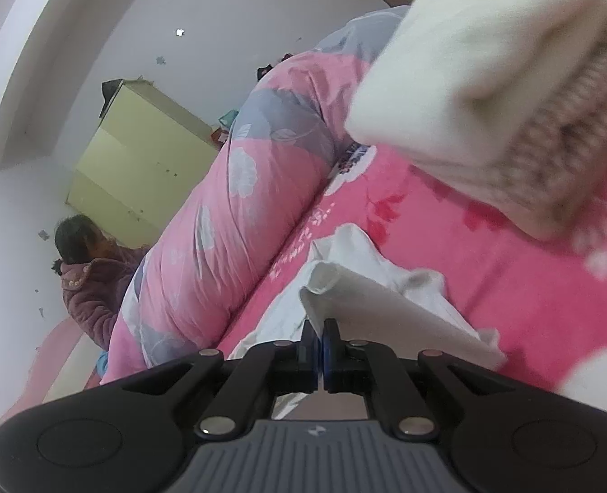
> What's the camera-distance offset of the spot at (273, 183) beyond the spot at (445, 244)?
0.367 m
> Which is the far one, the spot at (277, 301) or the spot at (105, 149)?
the spot at (105, 149)
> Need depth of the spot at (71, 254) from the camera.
1.001 m
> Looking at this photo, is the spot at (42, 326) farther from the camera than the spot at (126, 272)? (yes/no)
yes
